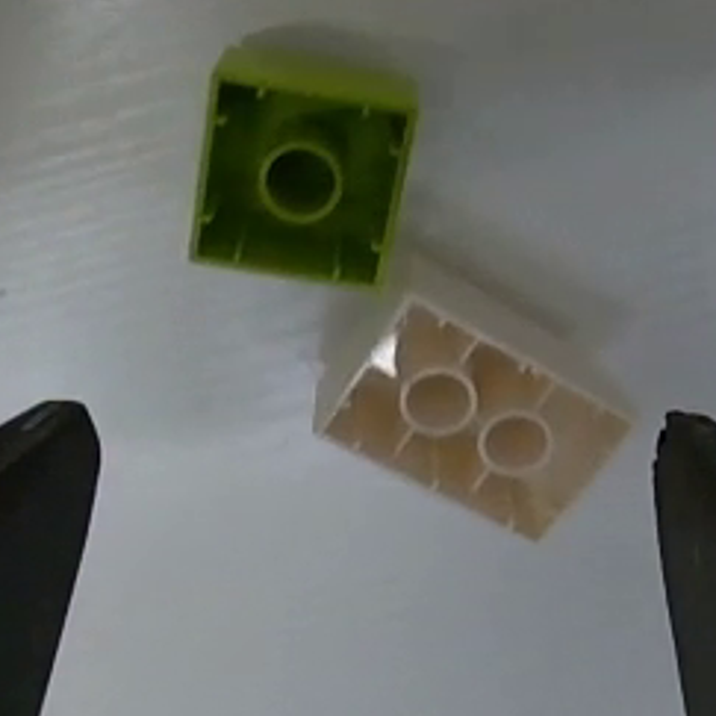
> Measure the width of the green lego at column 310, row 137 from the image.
Looks like 3.1 cm.
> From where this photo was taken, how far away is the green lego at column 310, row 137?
The depth is 17.8 cm.
